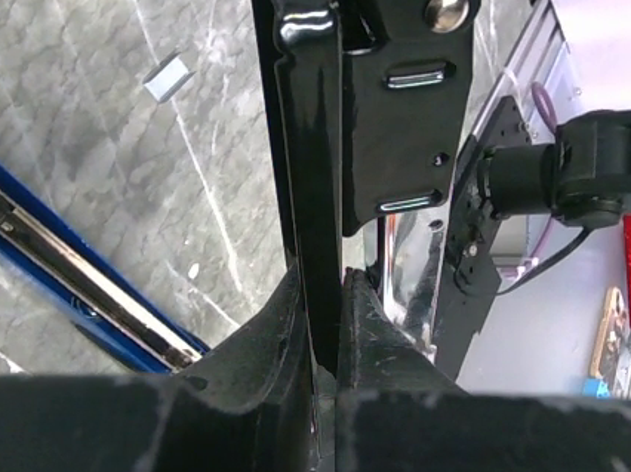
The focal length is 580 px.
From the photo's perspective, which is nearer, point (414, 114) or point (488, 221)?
point (414, 114)

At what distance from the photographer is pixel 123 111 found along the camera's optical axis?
0.281m

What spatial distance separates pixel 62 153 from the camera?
26.1cm

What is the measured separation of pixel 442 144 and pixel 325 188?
22mm

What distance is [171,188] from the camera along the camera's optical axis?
29.9 centimetres

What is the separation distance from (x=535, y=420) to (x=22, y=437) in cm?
2.9

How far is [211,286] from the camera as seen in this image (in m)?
0.316

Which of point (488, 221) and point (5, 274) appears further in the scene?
point (488, 221)

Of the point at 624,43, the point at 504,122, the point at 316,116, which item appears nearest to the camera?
the point at 316,116

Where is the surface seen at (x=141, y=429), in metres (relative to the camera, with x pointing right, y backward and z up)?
(-0.010, -0.033, -0.011)

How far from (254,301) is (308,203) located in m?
0.253

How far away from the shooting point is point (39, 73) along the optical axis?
0.254 metres

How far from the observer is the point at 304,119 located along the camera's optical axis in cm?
7.7

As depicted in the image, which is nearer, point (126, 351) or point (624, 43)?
point (126, 351)

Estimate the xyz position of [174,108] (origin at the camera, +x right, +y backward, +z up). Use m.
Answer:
(-0.072, -0.301, 0.066)

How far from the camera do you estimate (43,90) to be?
0.837 ft

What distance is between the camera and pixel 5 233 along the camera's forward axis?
0.220 meters

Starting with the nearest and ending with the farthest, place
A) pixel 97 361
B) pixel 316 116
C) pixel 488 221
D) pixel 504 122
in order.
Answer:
1. pixel 316 116
2. pixel 97 361
3. pixel 488 221
4. pixel 504 122

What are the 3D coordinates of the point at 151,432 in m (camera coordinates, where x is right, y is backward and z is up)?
(-0.009, -0.033, -0.011)

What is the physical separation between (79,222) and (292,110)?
8.52 inches

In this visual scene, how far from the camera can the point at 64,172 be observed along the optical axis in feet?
0.858

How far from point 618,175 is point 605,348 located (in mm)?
425

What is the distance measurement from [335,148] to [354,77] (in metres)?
0.011
